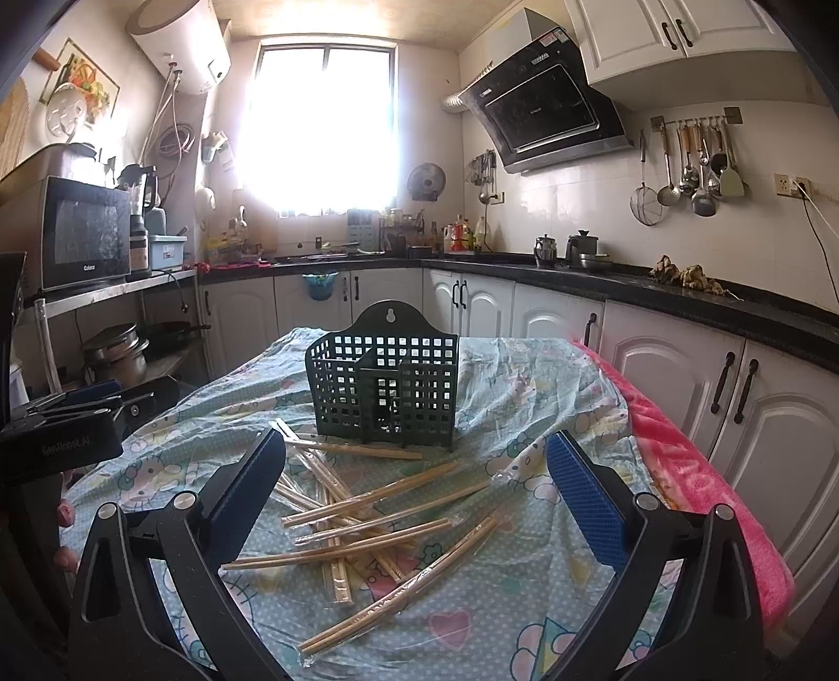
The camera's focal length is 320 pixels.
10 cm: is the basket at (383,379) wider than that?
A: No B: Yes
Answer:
B
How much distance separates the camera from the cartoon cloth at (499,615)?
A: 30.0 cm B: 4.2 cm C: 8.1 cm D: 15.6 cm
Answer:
D
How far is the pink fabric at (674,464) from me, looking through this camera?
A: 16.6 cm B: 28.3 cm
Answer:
B
